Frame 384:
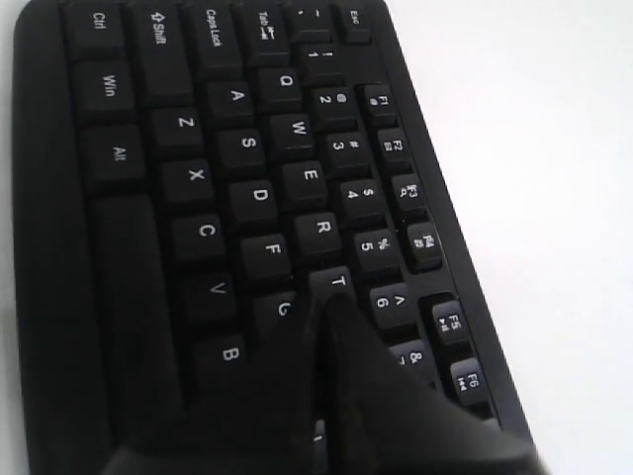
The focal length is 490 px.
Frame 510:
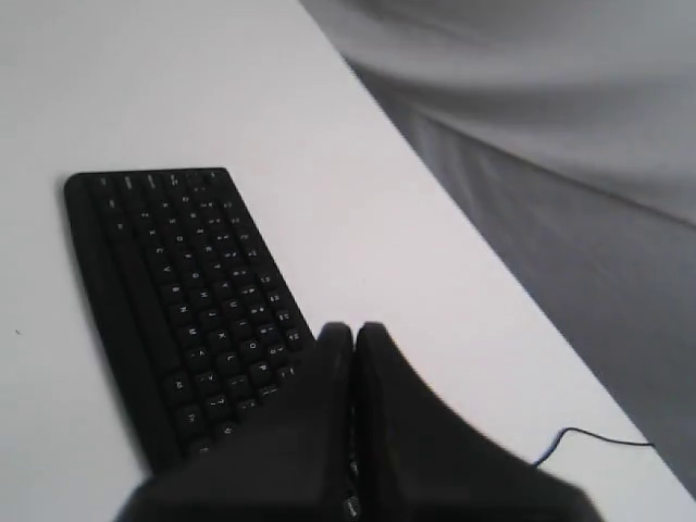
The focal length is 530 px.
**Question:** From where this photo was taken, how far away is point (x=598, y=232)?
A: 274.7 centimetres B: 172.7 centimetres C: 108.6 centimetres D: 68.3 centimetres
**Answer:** C

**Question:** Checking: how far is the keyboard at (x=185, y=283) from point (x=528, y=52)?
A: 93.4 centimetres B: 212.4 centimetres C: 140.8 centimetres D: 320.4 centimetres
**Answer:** A

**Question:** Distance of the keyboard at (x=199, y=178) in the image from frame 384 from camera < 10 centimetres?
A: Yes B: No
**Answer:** B

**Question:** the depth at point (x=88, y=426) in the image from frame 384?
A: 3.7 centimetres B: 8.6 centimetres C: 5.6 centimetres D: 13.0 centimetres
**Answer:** D

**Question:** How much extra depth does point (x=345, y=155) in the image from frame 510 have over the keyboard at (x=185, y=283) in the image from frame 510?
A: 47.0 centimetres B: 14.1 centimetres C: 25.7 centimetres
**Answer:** C

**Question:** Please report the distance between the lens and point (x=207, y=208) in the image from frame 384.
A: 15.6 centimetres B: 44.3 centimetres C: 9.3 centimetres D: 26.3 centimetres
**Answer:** A

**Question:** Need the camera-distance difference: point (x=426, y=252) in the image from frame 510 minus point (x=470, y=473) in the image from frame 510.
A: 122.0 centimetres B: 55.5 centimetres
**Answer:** B

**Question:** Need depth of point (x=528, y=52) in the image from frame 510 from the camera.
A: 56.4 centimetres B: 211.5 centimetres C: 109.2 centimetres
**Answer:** C

